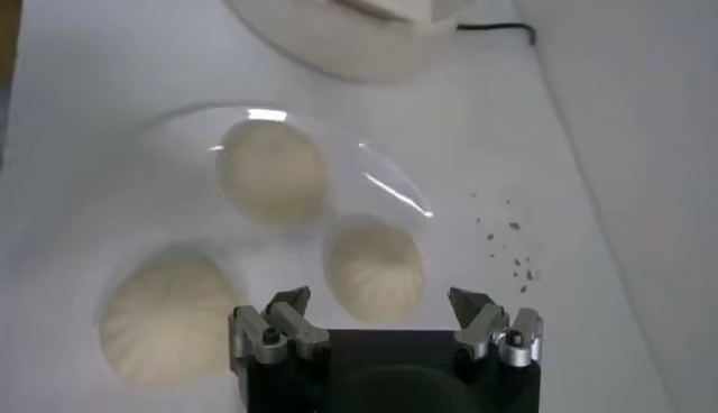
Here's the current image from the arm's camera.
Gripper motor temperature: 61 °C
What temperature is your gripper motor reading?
61 °C
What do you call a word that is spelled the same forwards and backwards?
It is called a palindrome.
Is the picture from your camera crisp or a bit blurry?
A bit blurry
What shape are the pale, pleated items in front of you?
Round and domed
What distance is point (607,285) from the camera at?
43.8 cm.
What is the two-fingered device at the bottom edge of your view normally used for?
It is used for gripping and picking up objects.
